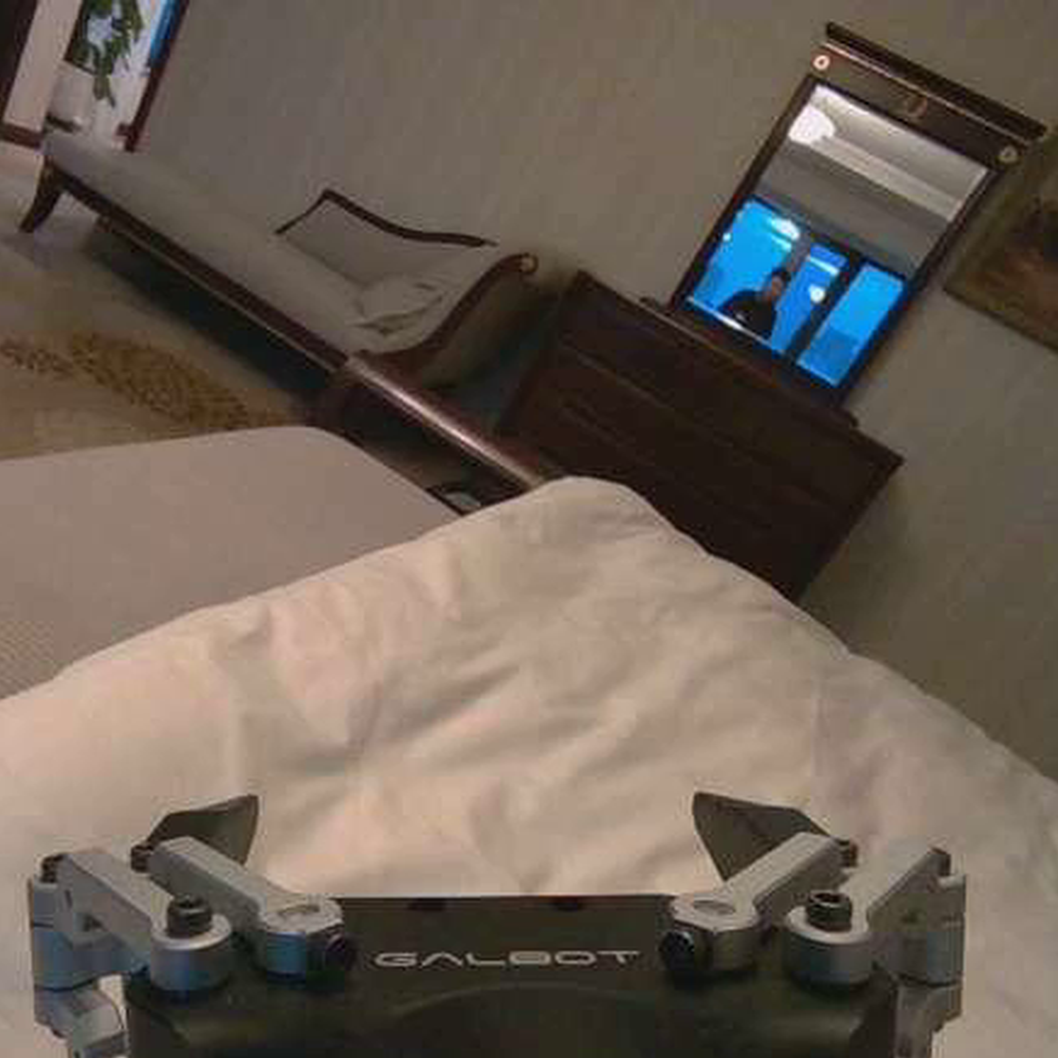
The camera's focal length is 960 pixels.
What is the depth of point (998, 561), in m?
3.19
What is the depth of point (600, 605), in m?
1.14
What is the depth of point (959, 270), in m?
3.04
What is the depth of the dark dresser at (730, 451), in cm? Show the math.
Physical span ≈ 109.5 cm
Edge pixels: (544, 346), (852, 520)
Span in pixels = √((852 - 544)² + (520 - 346)²) = 354 px
Depth = focal length × physical span / span in pixels = 960 × 109.5 / 354 = 296.9 cm
